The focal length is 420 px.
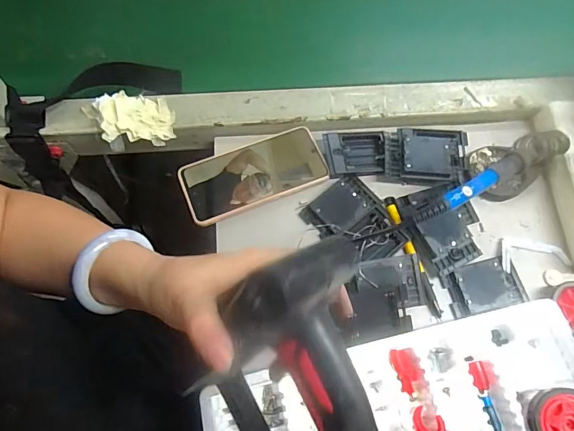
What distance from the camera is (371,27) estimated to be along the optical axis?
83.5cm

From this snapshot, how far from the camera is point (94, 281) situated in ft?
1.057

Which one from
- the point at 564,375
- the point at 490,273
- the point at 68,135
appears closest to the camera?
the point at 564,375

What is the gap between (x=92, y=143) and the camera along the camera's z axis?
0.495 meters

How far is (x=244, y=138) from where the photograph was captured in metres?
0.511

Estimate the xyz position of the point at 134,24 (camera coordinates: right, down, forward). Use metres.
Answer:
(-0.315, -0.396, 0.860)

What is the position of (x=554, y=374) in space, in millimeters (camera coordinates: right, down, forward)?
(252, 149, 391)

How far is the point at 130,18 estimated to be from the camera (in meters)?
0.853

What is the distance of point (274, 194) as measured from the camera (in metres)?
0.467

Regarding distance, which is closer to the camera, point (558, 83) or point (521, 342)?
point (521, 342)

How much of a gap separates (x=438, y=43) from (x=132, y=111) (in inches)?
24.94

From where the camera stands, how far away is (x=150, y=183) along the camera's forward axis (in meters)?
0.738

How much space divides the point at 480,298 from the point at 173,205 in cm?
53.2

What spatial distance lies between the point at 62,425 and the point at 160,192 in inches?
20.14

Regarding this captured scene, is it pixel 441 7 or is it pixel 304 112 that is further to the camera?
pixel 441 7

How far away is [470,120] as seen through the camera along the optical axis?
20.67 inches

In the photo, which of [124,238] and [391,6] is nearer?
[124,238]

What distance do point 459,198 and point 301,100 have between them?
0.240 metres

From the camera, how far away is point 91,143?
1.624ft

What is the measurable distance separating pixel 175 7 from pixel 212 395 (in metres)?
0.764

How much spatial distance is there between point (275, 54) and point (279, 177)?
1.671ft

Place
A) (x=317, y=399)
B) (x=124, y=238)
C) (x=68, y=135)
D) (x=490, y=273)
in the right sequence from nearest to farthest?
(x=317, y=399), (x=124, y=238), (x=490, y=273), (x=68, y=135)

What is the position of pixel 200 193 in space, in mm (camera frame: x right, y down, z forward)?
(-112, -29, 539)
